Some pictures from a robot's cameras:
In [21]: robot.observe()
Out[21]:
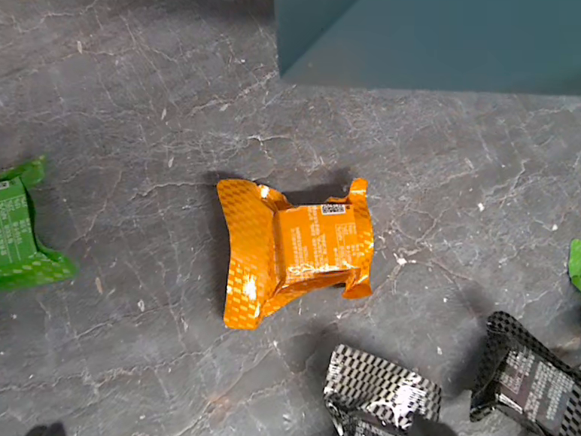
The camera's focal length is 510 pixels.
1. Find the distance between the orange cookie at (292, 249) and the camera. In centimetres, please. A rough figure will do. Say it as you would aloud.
Twenty-five centimetres.
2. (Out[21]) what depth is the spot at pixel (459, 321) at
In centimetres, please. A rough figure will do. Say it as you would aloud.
Thirty centimetres.
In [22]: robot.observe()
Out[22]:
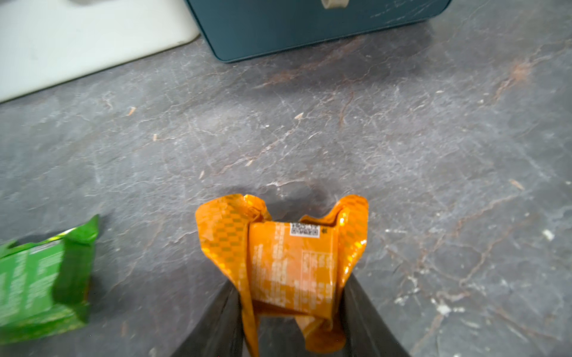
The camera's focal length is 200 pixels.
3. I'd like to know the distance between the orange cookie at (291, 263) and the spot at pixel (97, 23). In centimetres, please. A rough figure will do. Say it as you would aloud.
Twenty-two centimetres.
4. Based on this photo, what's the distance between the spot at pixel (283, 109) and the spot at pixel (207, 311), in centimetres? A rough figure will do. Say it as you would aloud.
Twelve centimetres.
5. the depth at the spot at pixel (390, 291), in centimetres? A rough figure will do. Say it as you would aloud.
Ten centimetres.
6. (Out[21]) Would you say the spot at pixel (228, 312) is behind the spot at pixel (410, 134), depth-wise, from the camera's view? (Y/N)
N.
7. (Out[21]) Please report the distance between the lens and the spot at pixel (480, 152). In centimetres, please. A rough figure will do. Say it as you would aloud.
Thirty-two centimetres.
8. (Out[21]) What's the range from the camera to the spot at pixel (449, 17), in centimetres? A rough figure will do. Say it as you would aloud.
Ten centimetres.
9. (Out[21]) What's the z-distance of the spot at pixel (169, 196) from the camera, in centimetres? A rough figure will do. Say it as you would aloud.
Twenty-five centimetres.
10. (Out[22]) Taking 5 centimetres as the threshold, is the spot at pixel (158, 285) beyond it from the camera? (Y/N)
Y.
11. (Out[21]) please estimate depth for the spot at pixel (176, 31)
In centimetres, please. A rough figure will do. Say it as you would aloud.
Twenty-six centimetres.
